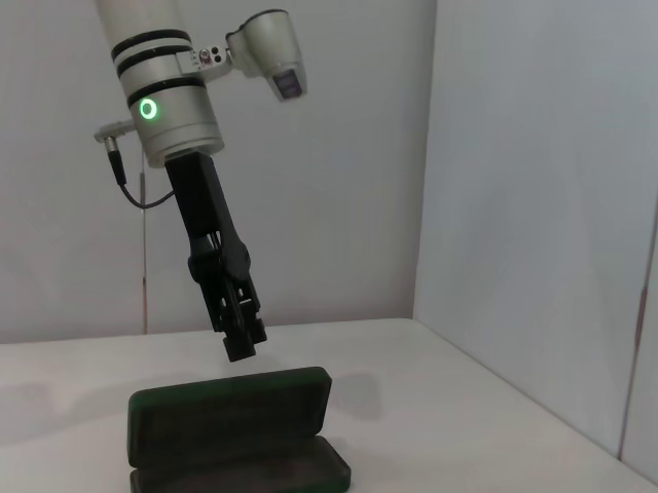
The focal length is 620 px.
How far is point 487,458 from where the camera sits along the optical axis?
0.546m

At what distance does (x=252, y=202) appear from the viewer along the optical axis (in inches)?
32.54

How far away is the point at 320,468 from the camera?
0.502 metres

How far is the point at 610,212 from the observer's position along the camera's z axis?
0.543 meters

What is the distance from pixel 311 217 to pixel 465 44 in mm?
296

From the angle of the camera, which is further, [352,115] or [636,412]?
[352,115]

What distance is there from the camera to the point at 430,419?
0.616m

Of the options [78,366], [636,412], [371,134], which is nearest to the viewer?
[636,412]

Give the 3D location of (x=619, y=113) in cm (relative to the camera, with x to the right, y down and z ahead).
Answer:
(23.8, -11.4, 52.9)

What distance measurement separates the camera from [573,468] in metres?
0.533

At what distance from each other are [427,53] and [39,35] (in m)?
0.482

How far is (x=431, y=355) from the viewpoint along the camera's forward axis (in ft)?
2.556

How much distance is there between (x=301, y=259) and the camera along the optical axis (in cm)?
86.7

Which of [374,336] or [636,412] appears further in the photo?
[374,336]

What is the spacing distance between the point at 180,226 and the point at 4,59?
10.60 inches

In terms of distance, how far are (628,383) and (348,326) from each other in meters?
0.422

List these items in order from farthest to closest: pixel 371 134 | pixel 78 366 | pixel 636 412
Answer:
pixel 371 134 → pixel 78 366 → pixel 636 412

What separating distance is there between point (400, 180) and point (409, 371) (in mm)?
287

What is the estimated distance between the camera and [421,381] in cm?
70.1

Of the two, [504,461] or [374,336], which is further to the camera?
[374,336]

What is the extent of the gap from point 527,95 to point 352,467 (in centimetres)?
40.8

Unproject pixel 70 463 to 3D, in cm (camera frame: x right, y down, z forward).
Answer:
(-21.9, 17.8, 51.8)

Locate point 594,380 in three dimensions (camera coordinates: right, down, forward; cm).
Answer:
(23.4, 12.0, 56.8)
